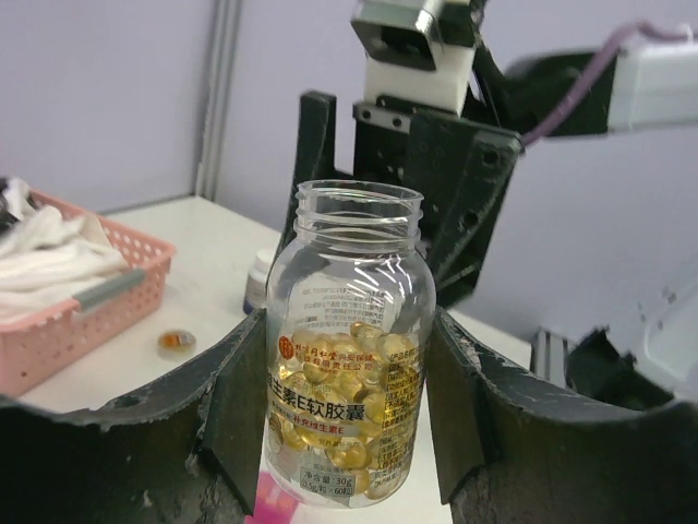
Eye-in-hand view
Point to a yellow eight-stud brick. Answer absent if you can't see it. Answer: absent
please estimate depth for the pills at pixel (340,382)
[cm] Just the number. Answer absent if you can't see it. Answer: 11
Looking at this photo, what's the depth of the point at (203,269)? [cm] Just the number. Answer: 63
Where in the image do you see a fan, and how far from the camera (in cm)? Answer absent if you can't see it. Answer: absent
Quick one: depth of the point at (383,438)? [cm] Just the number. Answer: 12
